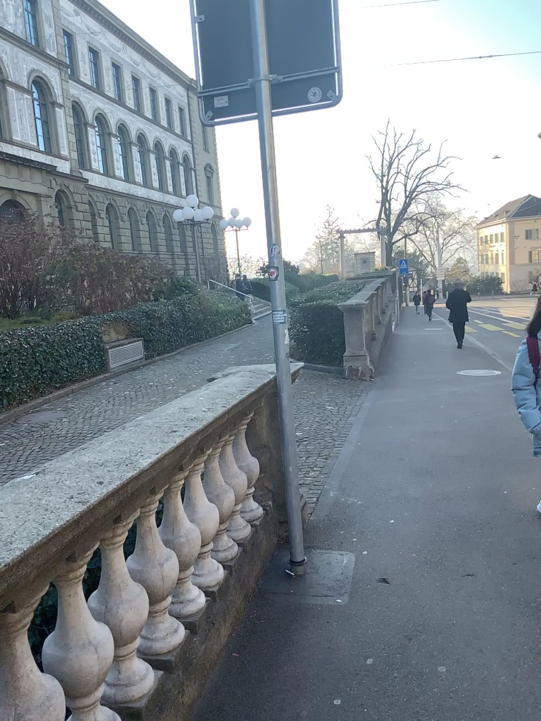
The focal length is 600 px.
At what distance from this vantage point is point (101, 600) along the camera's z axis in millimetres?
1862

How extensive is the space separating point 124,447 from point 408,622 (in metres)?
1.70

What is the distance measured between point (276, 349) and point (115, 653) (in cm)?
167

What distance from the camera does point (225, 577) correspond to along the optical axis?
287cm

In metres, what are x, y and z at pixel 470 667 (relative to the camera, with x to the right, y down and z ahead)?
(0.82, 1.28, 2.43)

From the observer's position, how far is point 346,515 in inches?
162

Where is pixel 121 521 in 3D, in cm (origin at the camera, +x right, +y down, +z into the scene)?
(-42, 48, 171)

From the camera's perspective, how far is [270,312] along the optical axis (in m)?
3.05

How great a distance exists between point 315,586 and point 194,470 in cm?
111

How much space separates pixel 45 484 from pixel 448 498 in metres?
3.46

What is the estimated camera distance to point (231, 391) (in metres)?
2.82

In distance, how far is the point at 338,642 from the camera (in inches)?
104

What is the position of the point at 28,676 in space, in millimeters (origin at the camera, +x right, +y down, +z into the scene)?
(-575, 771, 1426)

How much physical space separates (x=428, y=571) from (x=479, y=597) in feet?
1.10

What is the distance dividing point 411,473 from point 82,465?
371 cm

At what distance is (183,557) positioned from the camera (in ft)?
7.94

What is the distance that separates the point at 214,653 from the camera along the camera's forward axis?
2463mm

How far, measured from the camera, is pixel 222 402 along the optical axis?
2641 mm
